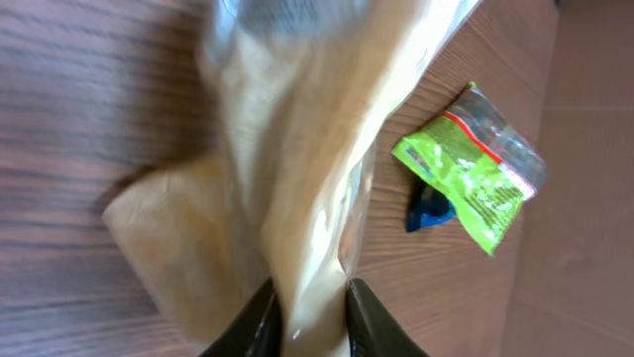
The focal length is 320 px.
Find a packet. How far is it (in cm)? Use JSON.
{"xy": [468, 153], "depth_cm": 33.5}
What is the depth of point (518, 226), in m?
0.641
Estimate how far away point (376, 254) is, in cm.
32.5
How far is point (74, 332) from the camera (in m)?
0.161
